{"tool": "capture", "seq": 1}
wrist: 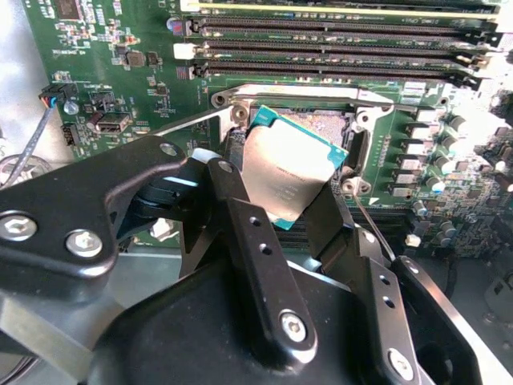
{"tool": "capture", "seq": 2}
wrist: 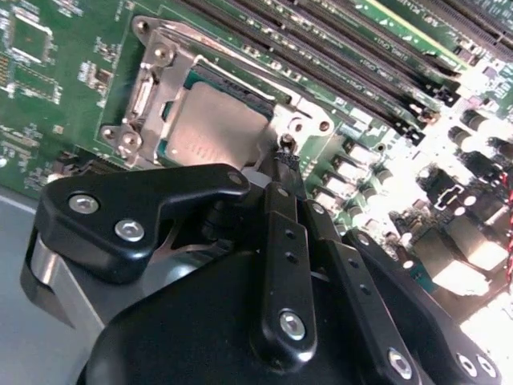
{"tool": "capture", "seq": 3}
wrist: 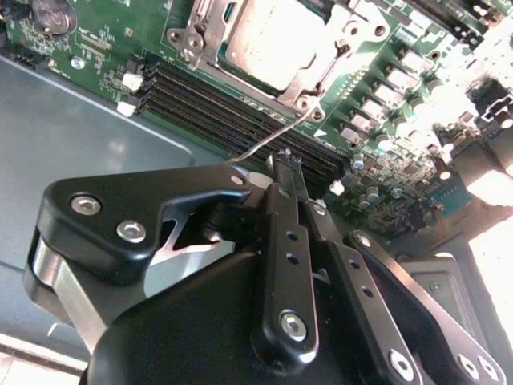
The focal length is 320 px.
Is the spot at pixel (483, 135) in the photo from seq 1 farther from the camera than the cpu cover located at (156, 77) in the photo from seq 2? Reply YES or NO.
YES
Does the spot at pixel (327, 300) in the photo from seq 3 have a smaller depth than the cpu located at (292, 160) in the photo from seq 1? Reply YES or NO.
YES
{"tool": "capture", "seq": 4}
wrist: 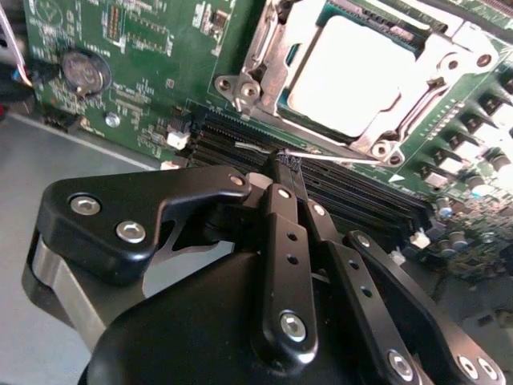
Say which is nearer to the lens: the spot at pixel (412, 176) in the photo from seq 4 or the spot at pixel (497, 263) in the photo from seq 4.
the spot at pixel (412, 176) in the photo from seq 4
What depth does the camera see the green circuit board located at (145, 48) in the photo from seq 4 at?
roughly 146 millimeters
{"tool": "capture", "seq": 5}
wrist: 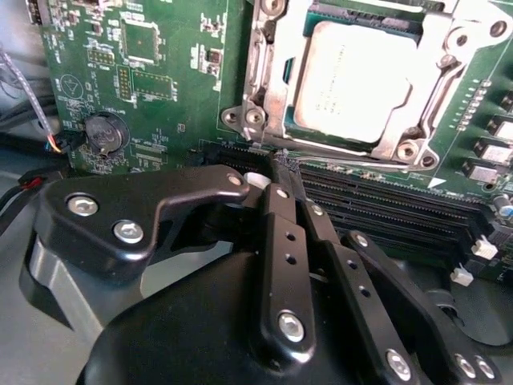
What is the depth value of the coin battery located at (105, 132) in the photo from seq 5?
roughly 165 millimeters
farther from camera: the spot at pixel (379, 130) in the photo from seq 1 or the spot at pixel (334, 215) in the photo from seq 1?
the spot at pixel (379, 130) in the photo from seq 1
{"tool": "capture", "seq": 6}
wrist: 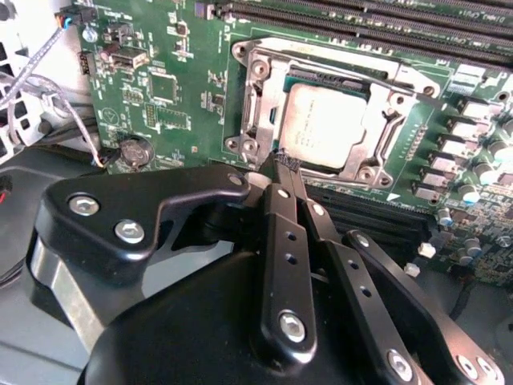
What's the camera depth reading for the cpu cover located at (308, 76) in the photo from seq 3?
roughly 173 millimeters
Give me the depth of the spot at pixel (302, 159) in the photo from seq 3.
roughly 215 millimeters
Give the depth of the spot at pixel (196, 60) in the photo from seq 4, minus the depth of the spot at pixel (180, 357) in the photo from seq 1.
92 millimeters
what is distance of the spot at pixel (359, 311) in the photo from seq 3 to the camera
roughly 75 millimeters
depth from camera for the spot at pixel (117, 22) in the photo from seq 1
roughly 158 millimeters
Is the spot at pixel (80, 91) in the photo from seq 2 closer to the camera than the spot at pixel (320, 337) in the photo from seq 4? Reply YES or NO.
NO
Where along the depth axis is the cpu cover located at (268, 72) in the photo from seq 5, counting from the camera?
roughly 132 millimeters
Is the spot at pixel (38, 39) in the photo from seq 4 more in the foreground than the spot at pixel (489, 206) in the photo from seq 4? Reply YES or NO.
YES
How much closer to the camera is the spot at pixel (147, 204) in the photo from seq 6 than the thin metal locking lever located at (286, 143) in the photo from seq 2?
77 millimeters
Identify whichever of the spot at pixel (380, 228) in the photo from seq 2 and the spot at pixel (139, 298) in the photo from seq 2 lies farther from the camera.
the spot at pixel (380, 228) in the photo from seq 2
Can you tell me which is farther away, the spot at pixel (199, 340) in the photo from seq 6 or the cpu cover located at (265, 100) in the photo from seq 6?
the cpu cover located at (265, 100) in the photo from seq 6
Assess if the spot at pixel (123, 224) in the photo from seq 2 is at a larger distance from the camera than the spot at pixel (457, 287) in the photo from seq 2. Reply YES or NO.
NO
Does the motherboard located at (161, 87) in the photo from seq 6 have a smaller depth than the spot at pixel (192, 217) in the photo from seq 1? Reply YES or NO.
NO
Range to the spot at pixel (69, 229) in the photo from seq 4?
roughly 68 millimeters
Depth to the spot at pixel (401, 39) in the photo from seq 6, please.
roughly 136 millimeters
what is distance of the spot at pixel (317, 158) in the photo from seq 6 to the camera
roughly 179 millimeters
